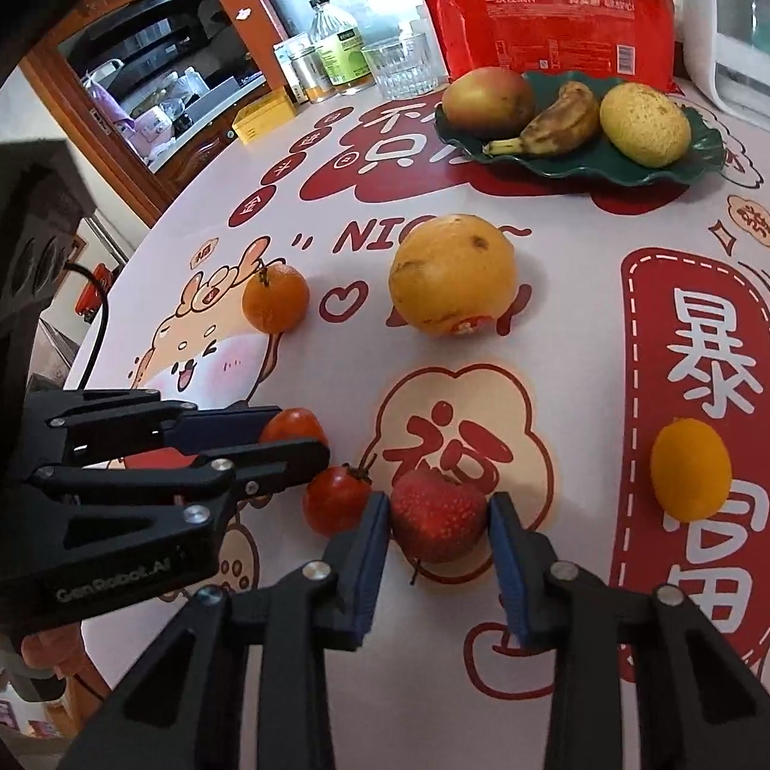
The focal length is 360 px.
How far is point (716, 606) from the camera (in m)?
0.094
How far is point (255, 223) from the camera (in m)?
0.266
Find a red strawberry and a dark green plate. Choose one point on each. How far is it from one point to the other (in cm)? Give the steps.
Red strawberry: pixel (439, 514), depth ≈ 10.8 cm
Dark green plate: pixel (698, 156), depth ≈ 15.9 cm
Offset across the image ≈ 28.2 cm
Depth offset = 15.9 − 10.8 = 5.1 cm
Straight-line distance = √(offset across the image² + depth offset²) = √(28.2² + 5.1²) = 28.7 cm
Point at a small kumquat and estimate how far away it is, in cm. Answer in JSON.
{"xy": [690, 469], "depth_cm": 9.6}
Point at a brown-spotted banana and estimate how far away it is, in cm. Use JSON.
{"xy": [562, 126], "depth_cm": 17.4}
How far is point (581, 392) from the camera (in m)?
0.142
